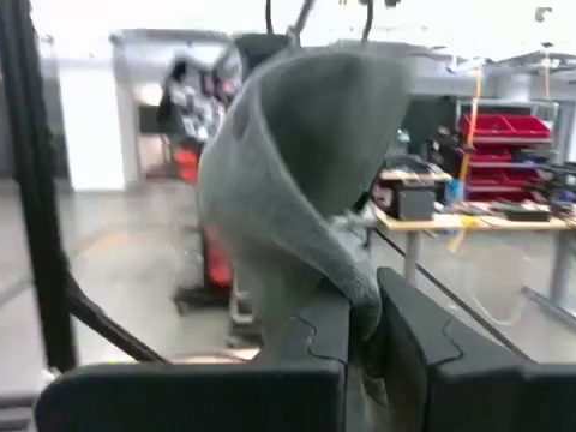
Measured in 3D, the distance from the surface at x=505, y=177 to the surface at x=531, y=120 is 3 ft.
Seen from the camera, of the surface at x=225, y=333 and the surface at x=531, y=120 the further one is the surface at x=531, y=120.
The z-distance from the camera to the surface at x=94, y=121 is 18 ft.
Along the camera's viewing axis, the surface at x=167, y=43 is 17 ft out.
